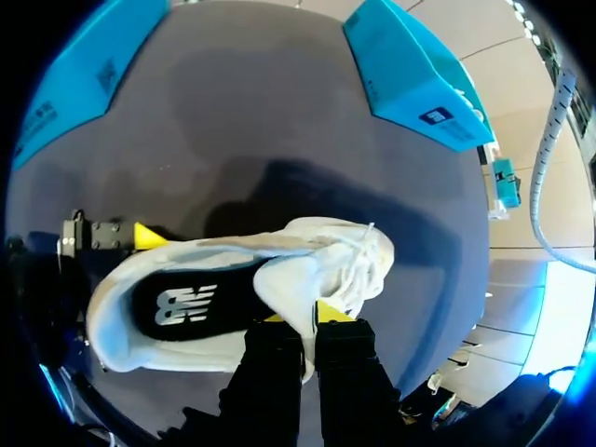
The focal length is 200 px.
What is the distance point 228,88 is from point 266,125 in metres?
0.08

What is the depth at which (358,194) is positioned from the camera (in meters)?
0.26

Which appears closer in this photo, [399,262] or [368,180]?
[368,180]

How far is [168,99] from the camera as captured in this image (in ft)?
0.49

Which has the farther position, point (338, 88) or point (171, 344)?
point (338, 88)

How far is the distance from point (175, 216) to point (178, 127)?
4.03 inches

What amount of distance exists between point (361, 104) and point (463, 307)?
611 millimetres

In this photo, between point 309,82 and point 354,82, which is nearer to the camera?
point 309,82

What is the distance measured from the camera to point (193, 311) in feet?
0.43

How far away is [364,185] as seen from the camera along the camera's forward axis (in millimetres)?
261

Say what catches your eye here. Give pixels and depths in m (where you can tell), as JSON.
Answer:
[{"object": "cream padded tongue", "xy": [284, 280]}, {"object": "black insole", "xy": [177, 303], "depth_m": 0.123}]

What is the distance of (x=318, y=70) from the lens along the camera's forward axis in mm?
237

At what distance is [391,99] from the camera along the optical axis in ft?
0.77

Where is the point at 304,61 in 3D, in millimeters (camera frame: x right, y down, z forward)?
(-10, -266, 228)

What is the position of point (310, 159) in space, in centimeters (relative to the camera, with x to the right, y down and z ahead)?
(-0.1, -8.4, 22.8)

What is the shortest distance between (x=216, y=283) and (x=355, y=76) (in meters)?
0.38

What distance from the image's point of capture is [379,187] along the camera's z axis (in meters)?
0.27

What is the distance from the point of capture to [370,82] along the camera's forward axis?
26.0 centimetres
